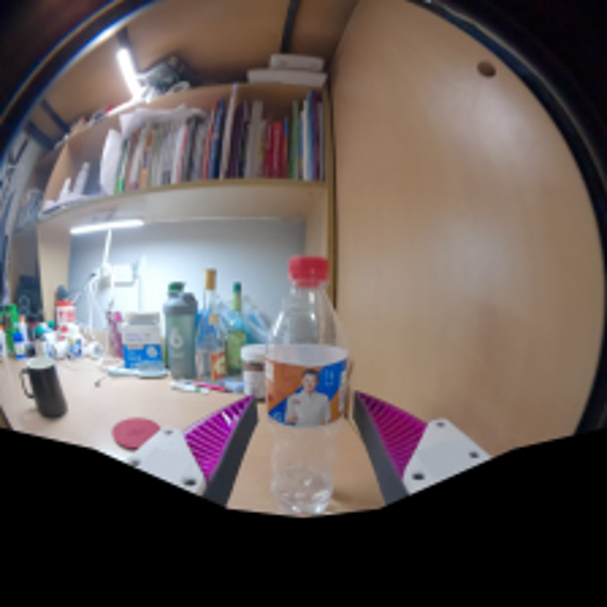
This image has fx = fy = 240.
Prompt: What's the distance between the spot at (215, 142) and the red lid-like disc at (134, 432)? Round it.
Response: 64 cm.

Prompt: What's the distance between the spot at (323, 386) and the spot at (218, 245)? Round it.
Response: 79 cm.

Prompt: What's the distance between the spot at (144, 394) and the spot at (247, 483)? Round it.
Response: 35 cm.

